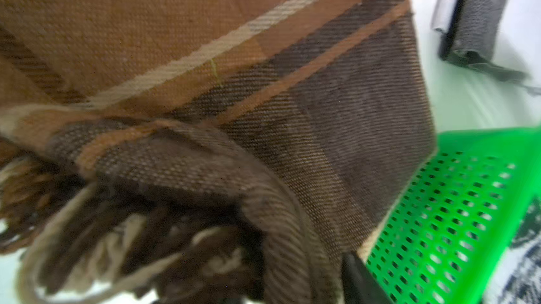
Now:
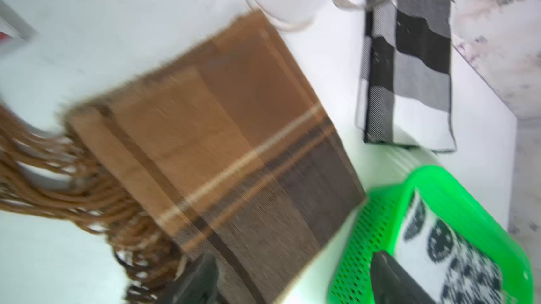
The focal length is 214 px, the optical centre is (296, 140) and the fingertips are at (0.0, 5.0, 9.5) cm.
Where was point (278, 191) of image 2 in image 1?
[291, 115]
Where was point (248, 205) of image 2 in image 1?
[230, 133]
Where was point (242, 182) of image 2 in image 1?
[220, 88]
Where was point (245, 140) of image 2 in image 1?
out of view
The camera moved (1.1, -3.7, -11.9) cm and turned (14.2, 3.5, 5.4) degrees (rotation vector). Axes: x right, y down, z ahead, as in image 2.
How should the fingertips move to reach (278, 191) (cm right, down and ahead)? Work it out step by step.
In image 1: (291, 115)
Lens distortion: small, but non-square pixels can throw off triangulation
Estimated depth ≈ 24.8 cm
Right of the camera ≈ -2.1 cm
Down from the camera ≈ 5.5 cm
From the fingertips = (right, down, depth) - fingertips = (-2.1, 5.5, 24.8) - (0.0, 5.0, 9.5) = (-2.1, 0.5, 15.3) cm
Is that point where the fingertips would close? no
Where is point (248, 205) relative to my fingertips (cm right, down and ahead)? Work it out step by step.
In image 1: (230, 133)
Lens distortion: small
With the camera's turn undone = (230, 133) rotated by (-14.2, -3.5, -5.4) degrees = (216, 194)
Shift in x = 216 - 248 = -32 px
Pixels from centre = 216 - 296 = -80 px
Depth = (focal length × move right - pixels from centre × move ahead) / shift = (214 × 1.1 - (-80) × (-11.9)) / (-32) = (235.4 - 952) / (-32) = -716.6 / (-32) = 22.4 cm
Right of the camera ≈ -5.0 cm
Down from the camera ≈ 6.4 cm
From the fingertips = (right, down, depth) - fingertips = (-5.0, 6.4, 22.4) - (0.0, 5.0, 9.5) = (-5.0, 1.4, 12.9) cm
Is that point where the fingertips would close? no
